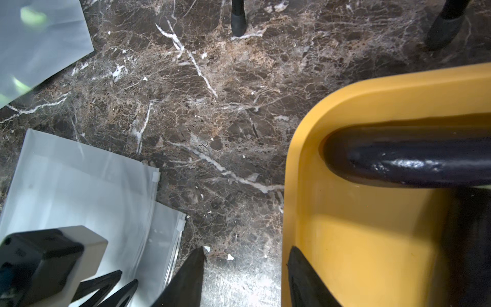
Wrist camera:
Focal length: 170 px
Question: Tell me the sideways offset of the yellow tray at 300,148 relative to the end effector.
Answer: Right 36 millimeters

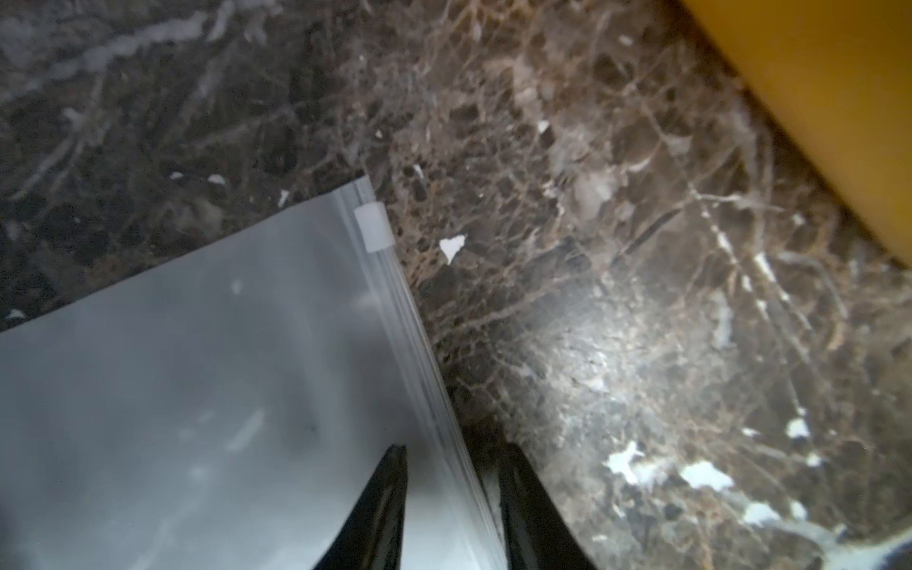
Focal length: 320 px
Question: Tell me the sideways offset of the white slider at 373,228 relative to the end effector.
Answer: Left 22 millimeters

